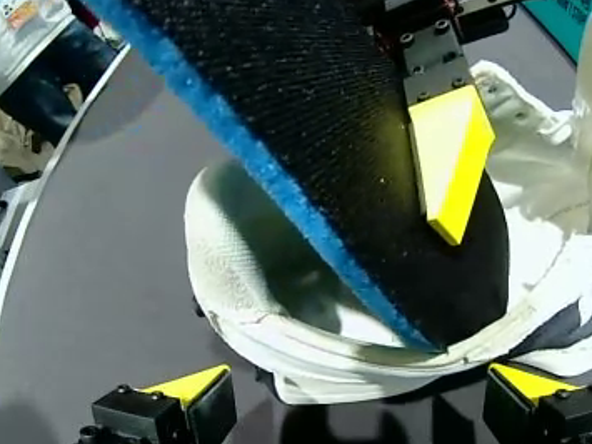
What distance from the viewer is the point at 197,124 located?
0.318 meters

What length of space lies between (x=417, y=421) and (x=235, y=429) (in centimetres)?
9.7

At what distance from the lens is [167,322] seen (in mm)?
212

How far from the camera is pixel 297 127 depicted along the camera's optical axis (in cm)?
5.6

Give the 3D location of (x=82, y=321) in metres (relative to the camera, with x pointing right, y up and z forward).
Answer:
(-0.167, -0.071, 0.229)

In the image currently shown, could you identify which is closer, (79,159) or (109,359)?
(109,359)

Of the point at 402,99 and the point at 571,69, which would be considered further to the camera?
the point at 571,69

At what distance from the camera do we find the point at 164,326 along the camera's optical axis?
0.211 meters

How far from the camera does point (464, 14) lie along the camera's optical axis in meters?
0.115

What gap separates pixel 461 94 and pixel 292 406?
0.164m

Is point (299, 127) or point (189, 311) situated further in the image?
point (189, 311)

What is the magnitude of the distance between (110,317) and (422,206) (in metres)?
0.230

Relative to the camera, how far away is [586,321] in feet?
0.338

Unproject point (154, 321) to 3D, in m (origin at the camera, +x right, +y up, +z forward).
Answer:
(-0.096, -0.063, 0.215)

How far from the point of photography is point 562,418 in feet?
0.175

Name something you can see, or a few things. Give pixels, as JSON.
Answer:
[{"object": "insole", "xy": [270, 62]}, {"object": "shoe", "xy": [569, 181]}]

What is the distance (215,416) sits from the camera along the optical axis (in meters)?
0.096

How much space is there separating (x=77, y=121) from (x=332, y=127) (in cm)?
48.4
